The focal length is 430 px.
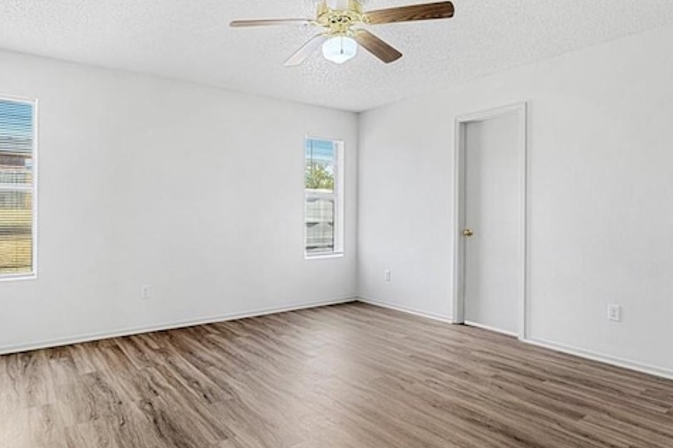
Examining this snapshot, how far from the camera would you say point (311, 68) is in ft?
13.4

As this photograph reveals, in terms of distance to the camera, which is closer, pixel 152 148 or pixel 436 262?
pixel 152 148

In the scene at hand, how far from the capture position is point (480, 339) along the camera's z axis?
4295 millimetres

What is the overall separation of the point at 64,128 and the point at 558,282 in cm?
463

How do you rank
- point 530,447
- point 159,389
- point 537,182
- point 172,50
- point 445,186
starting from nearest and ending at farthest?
point 530,447, point 159,389, point 172,50, point 537,182, point 445,186

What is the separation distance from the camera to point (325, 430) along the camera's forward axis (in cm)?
239

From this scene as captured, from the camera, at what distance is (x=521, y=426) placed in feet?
8.34

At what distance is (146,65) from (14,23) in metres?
1.14

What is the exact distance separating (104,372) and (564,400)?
3.19 metres

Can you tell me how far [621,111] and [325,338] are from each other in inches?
122

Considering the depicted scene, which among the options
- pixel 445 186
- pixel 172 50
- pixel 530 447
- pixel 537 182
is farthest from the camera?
pixel 445 186

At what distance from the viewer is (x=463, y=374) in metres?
3.33

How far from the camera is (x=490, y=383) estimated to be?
317cm

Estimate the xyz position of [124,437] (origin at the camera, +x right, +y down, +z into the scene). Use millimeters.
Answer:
(-1130, 1135, 2186)

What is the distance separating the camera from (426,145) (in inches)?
202

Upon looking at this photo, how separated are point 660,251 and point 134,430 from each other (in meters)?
3.80

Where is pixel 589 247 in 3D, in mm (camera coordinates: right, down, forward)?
(2077, 195, 3840)

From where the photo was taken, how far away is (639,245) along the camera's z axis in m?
3.57

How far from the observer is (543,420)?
2.63m

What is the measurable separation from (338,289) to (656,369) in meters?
3.36

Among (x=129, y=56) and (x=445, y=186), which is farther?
(x=445, y=186)

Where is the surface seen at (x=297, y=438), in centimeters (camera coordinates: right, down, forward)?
(-21, 114, 228)

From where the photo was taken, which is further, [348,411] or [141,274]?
[141,274]
